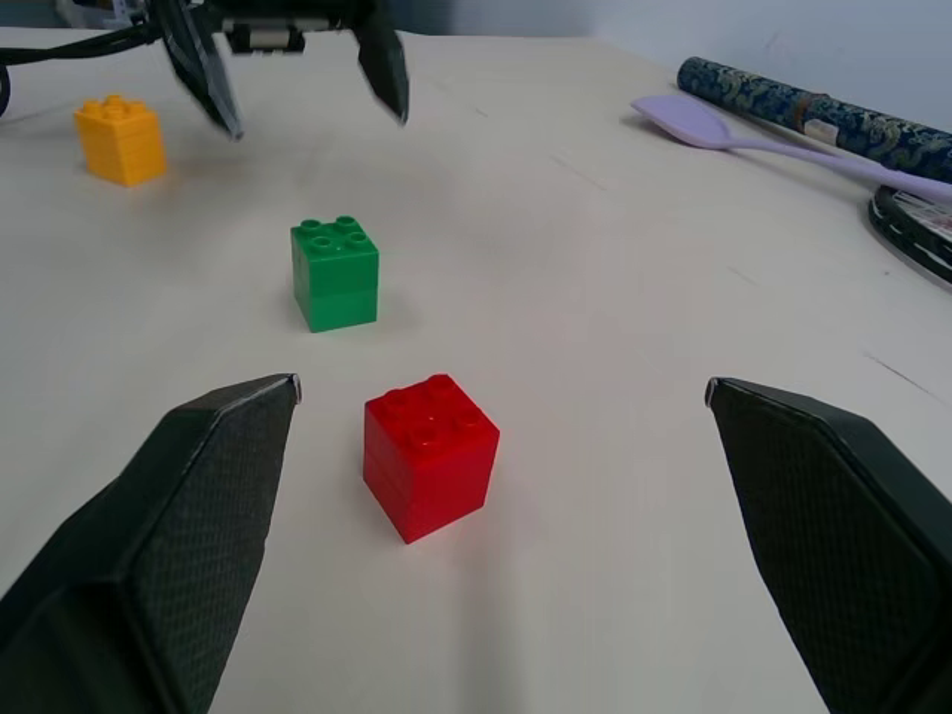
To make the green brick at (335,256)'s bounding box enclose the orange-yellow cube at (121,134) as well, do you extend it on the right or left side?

left

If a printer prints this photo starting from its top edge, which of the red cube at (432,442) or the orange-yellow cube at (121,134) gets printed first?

the orange-yellow cube

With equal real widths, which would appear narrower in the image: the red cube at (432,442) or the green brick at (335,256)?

the green brick

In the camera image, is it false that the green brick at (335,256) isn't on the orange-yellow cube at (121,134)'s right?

yes

